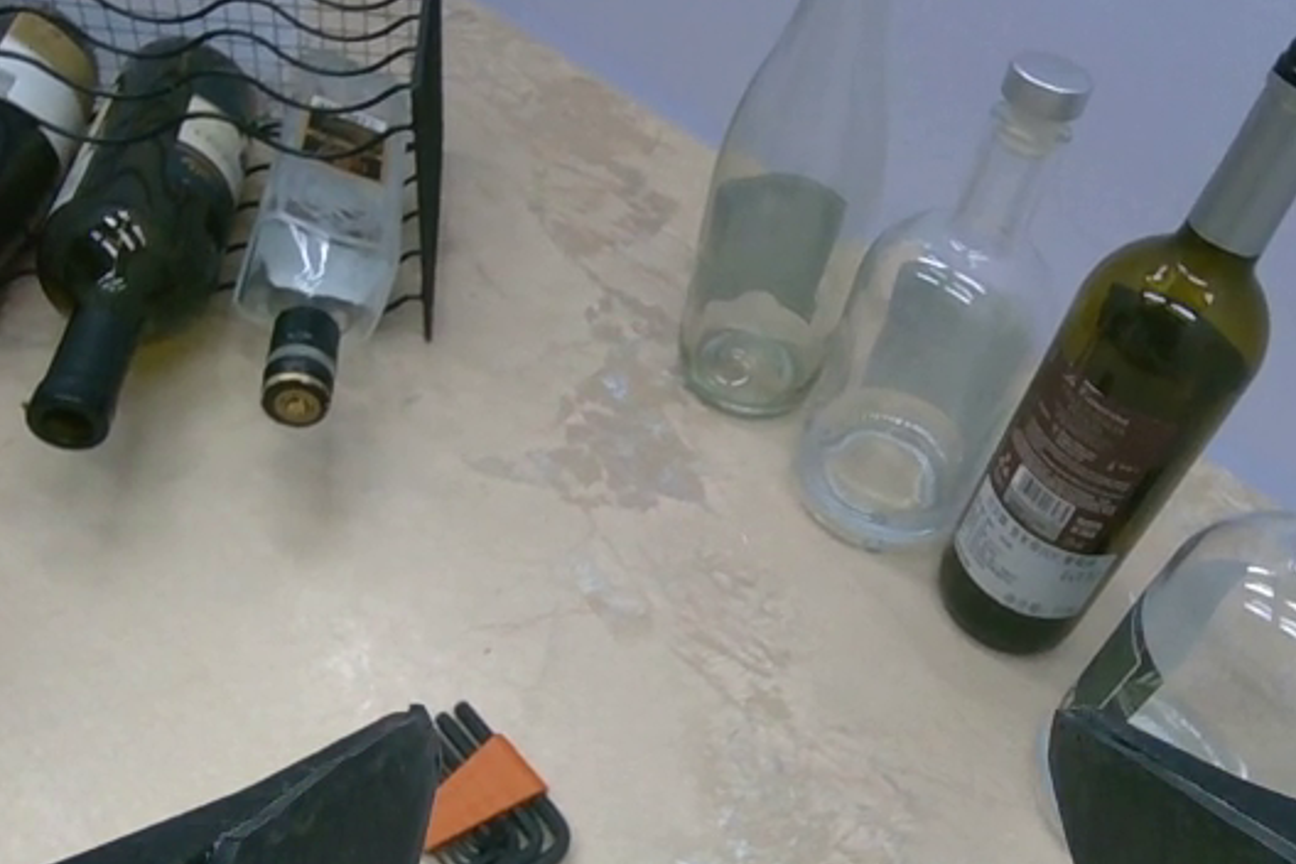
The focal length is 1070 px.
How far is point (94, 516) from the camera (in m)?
0.461
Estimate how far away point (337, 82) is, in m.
0.584
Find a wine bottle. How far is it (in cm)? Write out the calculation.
Location: (1149, 366)
Edge pixels: (1081, 287), (1238, 392)
Span in the image = √((1238 − 1081)² + (392 − 287)²) = 189 px
Actual span ≈ 7.0 cm
Depth = focal length × actual span / span in the image = 1070 × 7.0 / 189 = 39.6 cm
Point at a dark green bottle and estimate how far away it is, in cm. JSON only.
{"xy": [146, 207], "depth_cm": 49.2}
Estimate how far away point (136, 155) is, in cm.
51.0
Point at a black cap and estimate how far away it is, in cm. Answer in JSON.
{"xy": [303, 330], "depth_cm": 47.1}
